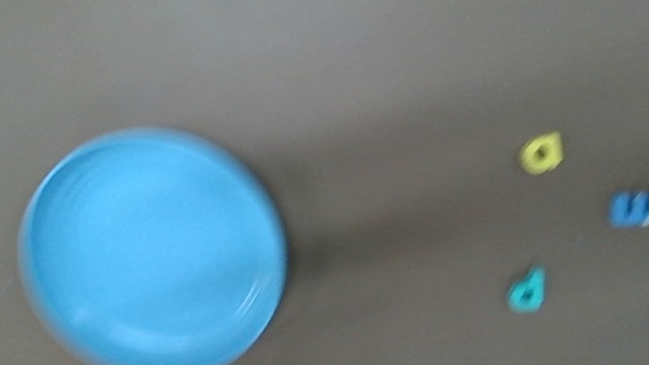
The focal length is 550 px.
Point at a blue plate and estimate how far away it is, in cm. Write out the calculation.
Location: (152, 237)
Edges: (43, 181), (263, 328)
Apparent size = √((263 − 43)² + (328 − 181)²) = 265 px
Real size ≈ 19.7 cm
Distance from the camera = focal length × real size ÷ apparent size = 550 × 19.7 ÷ 265 = 40.9 cm
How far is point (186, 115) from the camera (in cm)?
40.2
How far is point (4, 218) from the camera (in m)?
0.43
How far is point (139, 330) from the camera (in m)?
0.45
